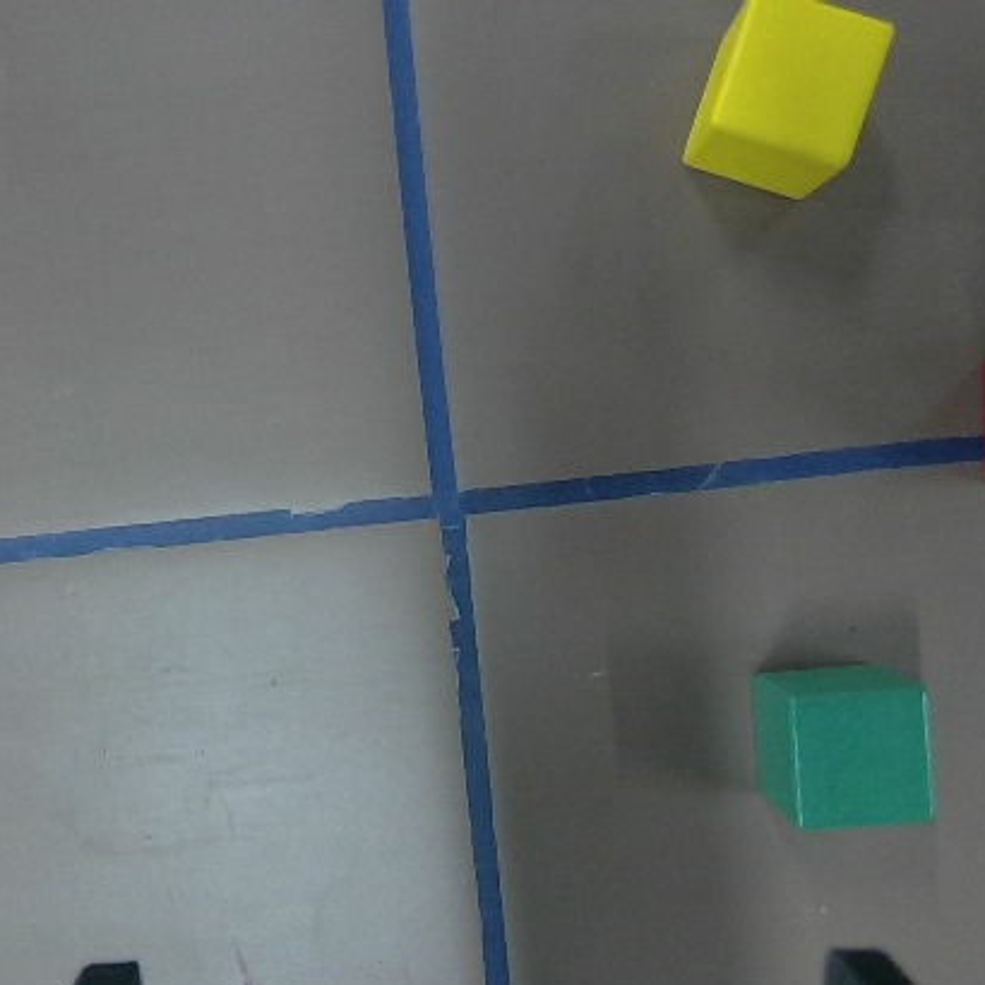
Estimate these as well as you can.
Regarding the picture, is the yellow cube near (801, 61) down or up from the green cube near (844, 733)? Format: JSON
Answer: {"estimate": "up"}
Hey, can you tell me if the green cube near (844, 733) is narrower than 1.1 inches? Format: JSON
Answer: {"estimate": false}
